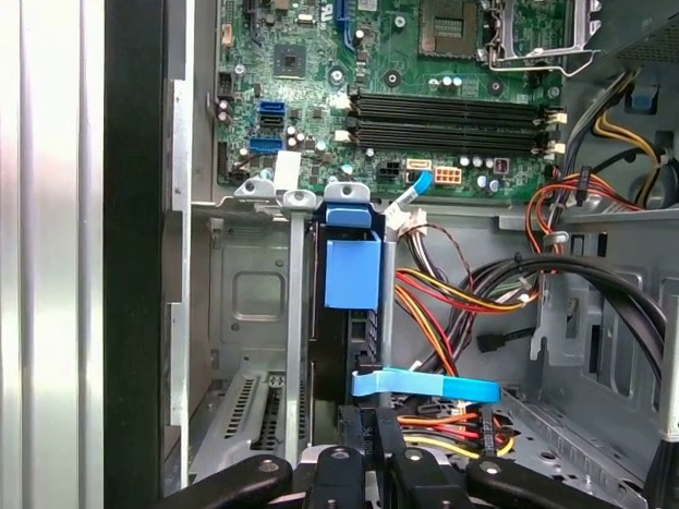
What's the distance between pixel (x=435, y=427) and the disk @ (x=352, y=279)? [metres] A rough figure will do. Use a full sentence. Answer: The vector from pixel (x=435, y=427) to the disk @ (x=352, y=279) has a length of 0.13 m.
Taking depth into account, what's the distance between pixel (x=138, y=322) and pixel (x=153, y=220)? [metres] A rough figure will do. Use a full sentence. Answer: The 3D distance between pixel (x=138, y=322) and pixel (x=153, y=220) comes to 0.03 m.
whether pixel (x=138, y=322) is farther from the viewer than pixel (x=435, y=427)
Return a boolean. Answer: false
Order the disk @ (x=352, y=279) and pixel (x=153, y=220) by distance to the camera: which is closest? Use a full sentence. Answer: Depth-wise, of the disk @ (x=352, y=279) and pixel (x=153, y=220), the nearer is pixel (x=153, y=220).
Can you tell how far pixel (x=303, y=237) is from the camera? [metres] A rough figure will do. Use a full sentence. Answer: The scene depth at pixel (x=303, y=237) is 0.17 m.
